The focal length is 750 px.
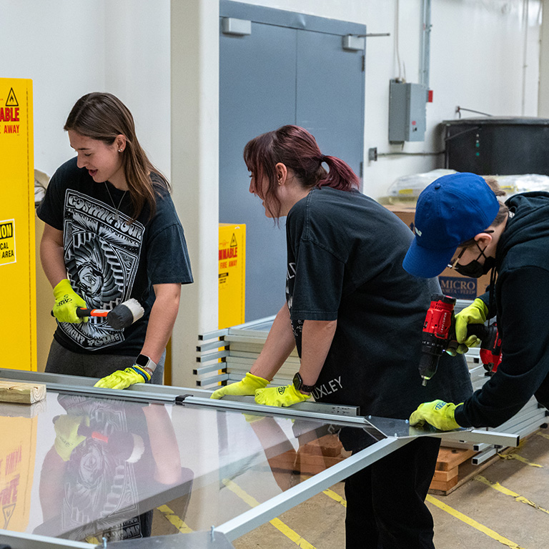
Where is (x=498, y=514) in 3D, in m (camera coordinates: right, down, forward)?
(1.10, 1.17, 3.69)

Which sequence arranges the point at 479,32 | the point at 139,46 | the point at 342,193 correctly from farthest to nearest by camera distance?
the point at 479,32
the point at 139,46
the point at 342,193

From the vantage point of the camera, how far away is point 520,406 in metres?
1.75

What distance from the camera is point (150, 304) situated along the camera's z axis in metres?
2.53

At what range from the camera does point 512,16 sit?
9523 mm

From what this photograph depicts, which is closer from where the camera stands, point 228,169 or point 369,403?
point 369,403

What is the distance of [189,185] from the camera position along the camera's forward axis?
15.1 ft

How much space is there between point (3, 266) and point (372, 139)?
14.6ft

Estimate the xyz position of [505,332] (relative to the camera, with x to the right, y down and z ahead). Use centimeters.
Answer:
(51, 13, 166)

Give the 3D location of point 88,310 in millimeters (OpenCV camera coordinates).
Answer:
(-603, 117, 2449)

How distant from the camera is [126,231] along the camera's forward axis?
2424mm

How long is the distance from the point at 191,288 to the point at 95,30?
5.65 feet

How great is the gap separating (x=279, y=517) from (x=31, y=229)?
1.79 m

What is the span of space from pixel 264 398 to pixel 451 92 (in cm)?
688

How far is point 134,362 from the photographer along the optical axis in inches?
98.7

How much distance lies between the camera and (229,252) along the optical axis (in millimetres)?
4949

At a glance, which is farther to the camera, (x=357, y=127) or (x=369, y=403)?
(x=357, y=127)

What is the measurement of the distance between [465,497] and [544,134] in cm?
484

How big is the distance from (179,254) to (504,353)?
1.14 metres

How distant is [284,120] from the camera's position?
5793 millimetres

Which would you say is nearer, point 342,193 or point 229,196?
point 342,193

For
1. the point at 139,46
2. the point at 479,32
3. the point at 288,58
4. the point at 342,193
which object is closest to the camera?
the point at 342,193

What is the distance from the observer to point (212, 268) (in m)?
4.72
